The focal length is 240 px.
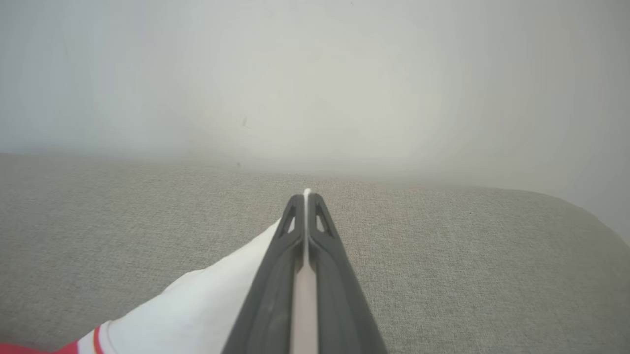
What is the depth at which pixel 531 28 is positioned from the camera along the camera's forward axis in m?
0.283

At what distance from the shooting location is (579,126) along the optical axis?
34.7 cm

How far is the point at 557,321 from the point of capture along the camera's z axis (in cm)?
15.5

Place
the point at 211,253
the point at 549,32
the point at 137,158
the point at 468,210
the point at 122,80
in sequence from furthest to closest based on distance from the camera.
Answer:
the point at 137,158 > the point at 122,80 > the point at 549,32 > the point at 468,210 > the point at 211,253

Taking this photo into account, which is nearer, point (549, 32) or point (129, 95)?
point (549, 32)

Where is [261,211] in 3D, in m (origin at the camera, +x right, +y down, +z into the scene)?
(-0.053, 0.015, 0.233)

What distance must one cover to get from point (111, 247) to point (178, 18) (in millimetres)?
308

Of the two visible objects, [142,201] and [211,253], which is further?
[142,201]

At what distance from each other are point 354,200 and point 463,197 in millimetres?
118

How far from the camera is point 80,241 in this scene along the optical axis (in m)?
0.202

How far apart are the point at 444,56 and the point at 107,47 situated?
1.601ft

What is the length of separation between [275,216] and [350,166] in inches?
9.38

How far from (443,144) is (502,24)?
0.166 m

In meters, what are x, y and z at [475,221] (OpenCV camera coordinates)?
(0.149, 0.025, 0.225)

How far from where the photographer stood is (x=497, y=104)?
13.51 inches

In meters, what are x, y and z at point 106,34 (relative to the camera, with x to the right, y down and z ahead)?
(-0.310, -0.237, 0.336)

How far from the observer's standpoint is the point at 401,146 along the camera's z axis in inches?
15.72

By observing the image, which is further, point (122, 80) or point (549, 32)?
point (122, 80)

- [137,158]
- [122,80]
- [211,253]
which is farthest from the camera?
[137,158]

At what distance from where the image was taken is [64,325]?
14.9cm

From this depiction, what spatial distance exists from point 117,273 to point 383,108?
0.367 m

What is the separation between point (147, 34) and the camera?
0.332m

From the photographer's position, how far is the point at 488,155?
39.3 cm
